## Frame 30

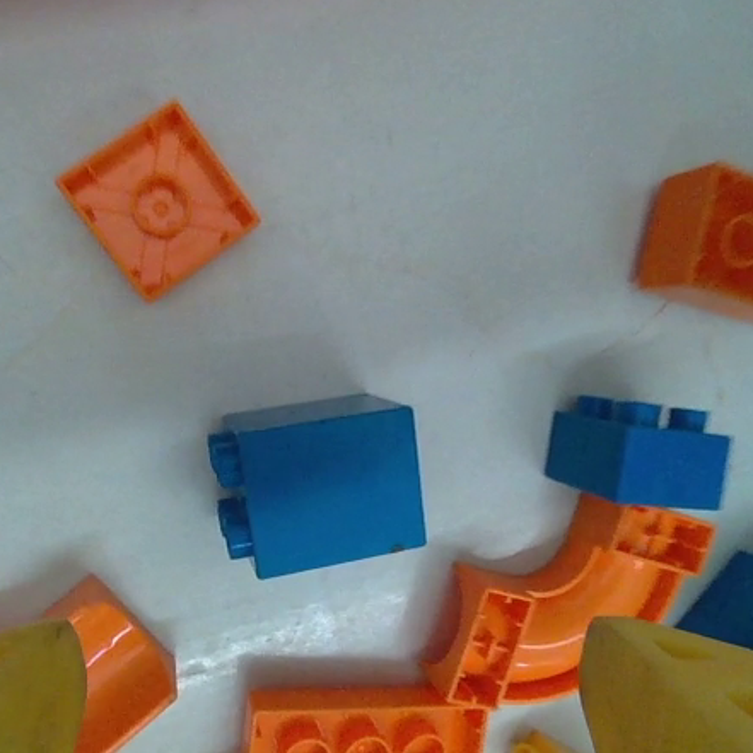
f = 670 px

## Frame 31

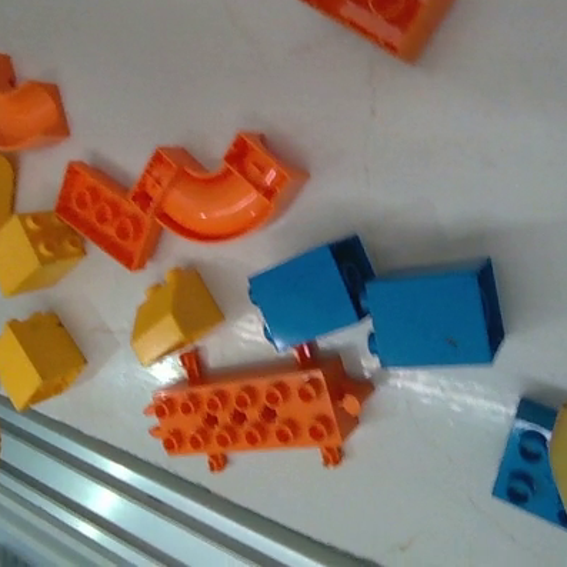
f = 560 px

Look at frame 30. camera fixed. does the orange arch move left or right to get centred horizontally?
Left
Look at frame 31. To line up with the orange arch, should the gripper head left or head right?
Left
